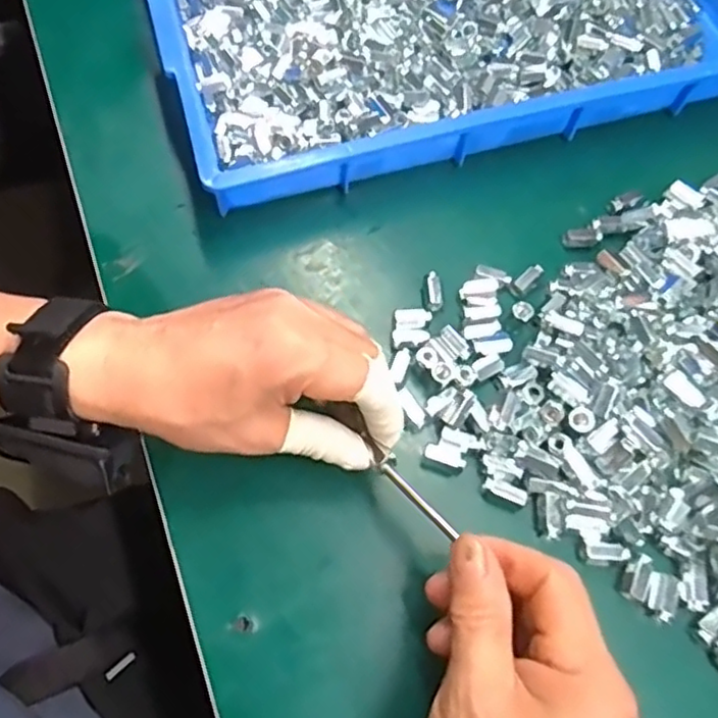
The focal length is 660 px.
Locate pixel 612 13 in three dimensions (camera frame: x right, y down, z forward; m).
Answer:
(0.186, -0.255, 0.479)

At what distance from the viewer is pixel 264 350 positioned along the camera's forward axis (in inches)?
11.13

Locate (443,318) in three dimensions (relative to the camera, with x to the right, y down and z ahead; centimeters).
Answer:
(4.9, -2.5, 39.7)

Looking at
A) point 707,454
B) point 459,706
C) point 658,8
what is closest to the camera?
point 459,706

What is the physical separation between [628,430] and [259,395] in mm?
195

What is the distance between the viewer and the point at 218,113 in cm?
43.8

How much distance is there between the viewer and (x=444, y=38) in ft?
1.529

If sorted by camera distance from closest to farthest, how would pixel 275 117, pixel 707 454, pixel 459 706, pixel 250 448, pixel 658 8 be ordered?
pixel 459 706, pixel 250 448, pixel 707 454, pixel 275 117, pixel 658 8

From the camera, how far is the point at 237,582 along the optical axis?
13.38 inches

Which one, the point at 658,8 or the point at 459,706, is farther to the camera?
the point at 658,8

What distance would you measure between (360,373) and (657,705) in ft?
0.689

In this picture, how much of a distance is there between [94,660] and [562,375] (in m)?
0.335

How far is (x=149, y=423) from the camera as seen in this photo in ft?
0.950

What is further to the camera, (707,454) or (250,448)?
(707,454)

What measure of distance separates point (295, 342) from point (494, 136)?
0.237 m

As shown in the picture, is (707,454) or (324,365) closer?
(324,365)

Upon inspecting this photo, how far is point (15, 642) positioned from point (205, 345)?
0.268m

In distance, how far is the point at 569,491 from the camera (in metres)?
0.359

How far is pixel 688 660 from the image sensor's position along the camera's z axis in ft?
1.141

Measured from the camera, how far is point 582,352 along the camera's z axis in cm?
38.0

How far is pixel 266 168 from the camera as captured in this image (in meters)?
0.383

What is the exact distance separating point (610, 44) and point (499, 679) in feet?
1.370

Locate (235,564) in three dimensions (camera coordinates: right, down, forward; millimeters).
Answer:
(-63, 102, 341)
